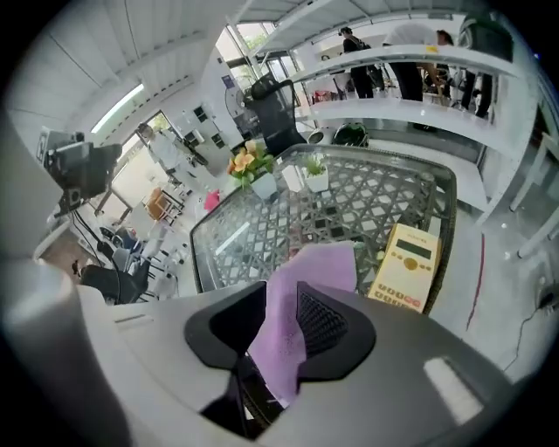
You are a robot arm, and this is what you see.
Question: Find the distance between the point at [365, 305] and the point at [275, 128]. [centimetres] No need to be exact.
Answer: Approximately 136 centimetres.

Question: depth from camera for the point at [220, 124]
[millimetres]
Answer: Approximately 3264 millimetres.

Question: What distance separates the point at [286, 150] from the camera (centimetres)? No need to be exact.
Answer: Approximately 59 centimetres.

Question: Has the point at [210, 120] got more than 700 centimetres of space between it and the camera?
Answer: No.

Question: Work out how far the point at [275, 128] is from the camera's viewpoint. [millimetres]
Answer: Approximately 1082 millimetres.

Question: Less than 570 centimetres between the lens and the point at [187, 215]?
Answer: Yes.

